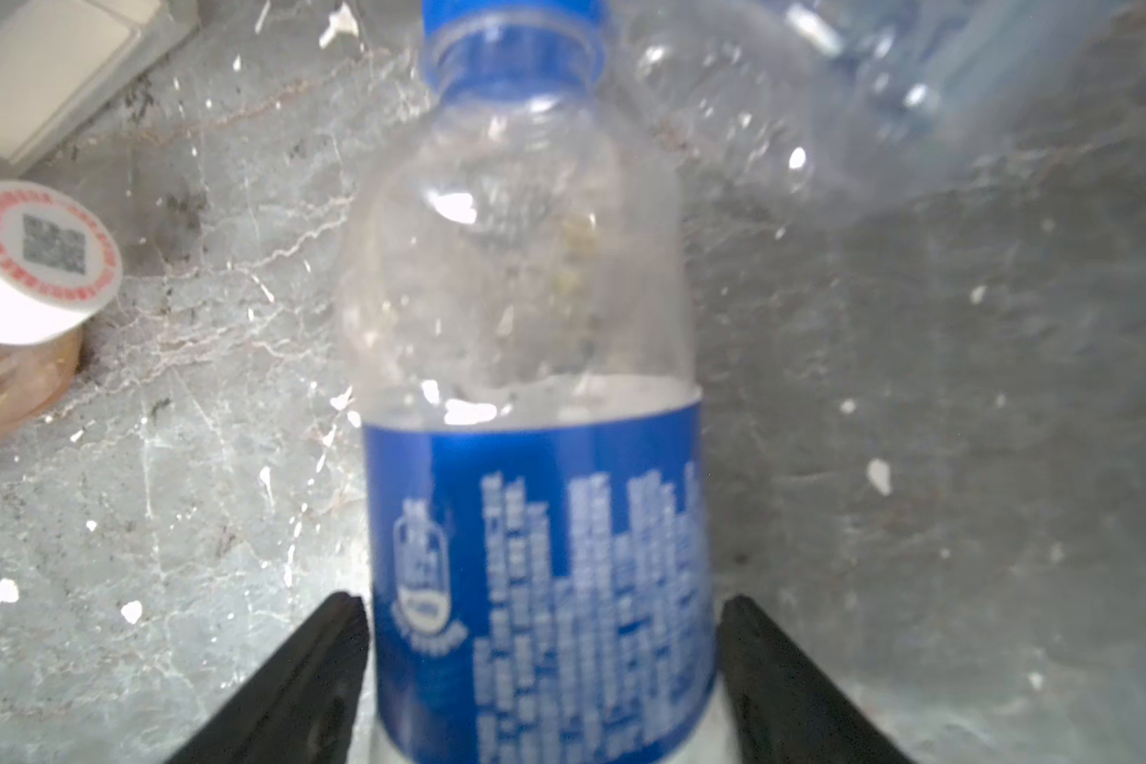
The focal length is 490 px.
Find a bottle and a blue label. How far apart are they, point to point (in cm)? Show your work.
Bottle: at (476, 529), depth ≈ 5.9 cm
Blue label: at (544, 584), depth ≈ 5.8 cm
Gap across the image ≈ 1.0 cm
Depth gap = 5.9 − 5.8 = 0.1 cm
Straight-line distance = √(gap across the image² + depth gap²) = √(1.0² + 0.1²) = 1.0 cm
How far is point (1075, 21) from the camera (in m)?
0.090
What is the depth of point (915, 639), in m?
0.102
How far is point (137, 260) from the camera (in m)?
0.140
